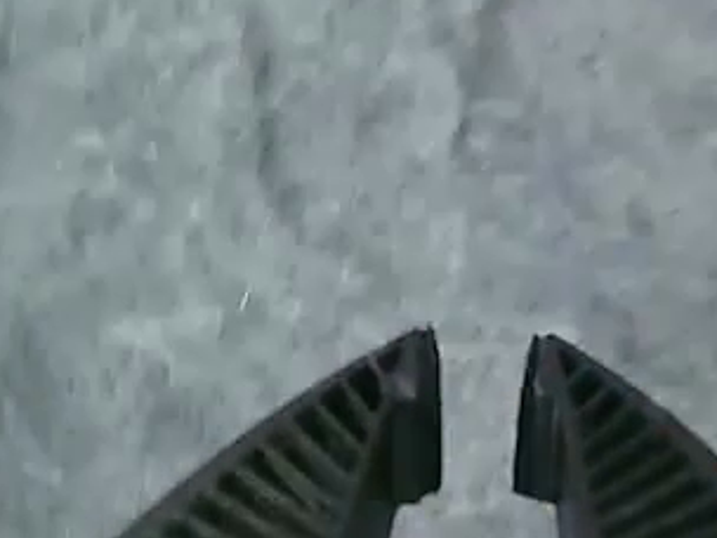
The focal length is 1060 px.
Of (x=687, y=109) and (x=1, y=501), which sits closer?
(x=687, y=109)

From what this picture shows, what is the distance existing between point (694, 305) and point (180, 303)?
0.109 meters

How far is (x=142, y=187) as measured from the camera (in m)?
0.243

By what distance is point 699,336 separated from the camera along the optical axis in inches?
8.41

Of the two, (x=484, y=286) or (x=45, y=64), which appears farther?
(x=45, y=64)

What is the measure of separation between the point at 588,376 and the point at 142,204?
0.143 metres

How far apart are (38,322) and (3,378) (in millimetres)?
14

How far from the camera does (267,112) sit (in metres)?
0.239

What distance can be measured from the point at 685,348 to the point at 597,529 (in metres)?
0.125

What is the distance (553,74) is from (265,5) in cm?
6.7

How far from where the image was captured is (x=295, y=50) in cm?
24.0

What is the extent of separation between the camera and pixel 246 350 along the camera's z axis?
23.2 centimetres

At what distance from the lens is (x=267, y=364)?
0.756ft

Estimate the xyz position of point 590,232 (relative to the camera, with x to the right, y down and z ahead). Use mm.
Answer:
(49, -8, 221)

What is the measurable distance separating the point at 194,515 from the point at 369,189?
13.6 cm

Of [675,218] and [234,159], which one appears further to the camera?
[234,159]

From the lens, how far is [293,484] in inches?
4.18

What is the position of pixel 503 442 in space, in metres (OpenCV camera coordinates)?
(0.030, 0.036, 0.219)

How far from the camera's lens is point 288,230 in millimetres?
234

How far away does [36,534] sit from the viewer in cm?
23.8

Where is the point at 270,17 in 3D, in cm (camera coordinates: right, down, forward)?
(-2.0, -5.7, 24.2)
